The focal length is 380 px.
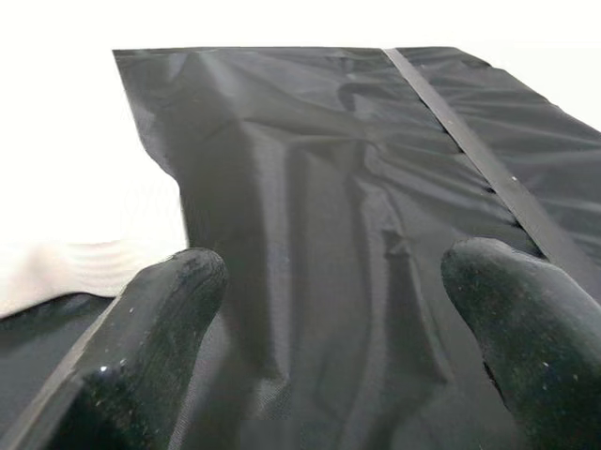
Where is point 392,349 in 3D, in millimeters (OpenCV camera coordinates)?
(40, 56, 163)

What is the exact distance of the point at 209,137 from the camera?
0.29m

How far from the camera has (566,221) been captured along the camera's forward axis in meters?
0.23

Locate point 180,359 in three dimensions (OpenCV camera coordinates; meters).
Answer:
(-0.023, 0.027, 0.073)

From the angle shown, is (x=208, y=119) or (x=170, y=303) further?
(x=208, y=119)

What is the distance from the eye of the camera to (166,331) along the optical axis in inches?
2.66

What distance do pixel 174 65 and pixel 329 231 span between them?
0.30 meters

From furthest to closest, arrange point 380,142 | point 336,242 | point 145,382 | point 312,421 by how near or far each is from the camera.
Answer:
point 380,142, point 336,242, point 312,421, point 145,382

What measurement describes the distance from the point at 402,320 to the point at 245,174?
0.13 meters

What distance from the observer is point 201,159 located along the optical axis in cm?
26.5

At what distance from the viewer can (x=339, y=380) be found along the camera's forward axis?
0.15 m

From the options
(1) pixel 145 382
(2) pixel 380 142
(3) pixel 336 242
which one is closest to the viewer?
(1) pixel 145 382

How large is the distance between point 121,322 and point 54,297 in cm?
14.0

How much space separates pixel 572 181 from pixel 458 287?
0.23m

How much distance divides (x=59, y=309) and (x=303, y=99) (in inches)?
10.74

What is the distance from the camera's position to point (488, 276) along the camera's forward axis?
81mm

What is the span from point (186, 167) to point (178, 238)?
0.09m

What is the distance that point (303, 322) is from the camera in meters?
0.17

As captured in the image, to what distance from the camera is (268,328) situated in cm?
16.8

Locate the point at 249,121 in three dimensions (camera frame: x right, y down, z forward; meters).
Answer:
(-0.041, -0.079, 0.303)

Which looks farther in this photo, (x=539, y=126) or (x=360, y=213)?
(x=539, y=126)

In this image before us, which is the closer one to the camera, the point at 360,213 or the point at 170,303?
the point at 170,303

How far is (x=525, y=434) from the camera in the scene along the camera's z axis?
69 mm
